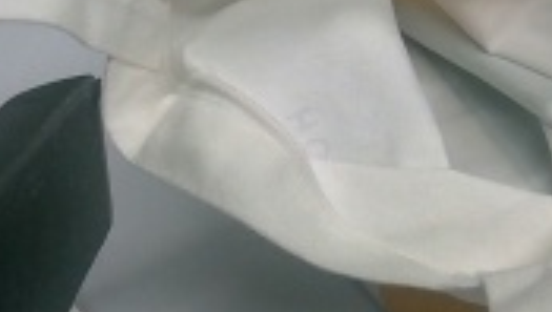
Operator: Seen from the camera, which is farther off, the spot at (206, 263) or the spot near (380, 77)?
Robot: The spot at (206, 263), by depth.
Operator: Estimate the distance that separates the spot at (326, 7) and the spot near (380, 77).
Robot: Best guess: 3.5cm.
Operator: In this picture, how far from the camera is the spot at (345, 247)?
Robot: It's about 18.2cm away.
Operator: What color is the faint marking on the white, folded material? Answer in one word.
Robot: Grey
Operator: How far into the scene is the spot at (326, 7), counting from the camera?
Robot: 24.6cm.
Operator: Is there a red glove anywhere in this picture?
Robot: No, there is no red glove in view.
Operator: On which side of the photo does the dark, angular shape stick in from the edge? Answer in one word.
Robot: Left
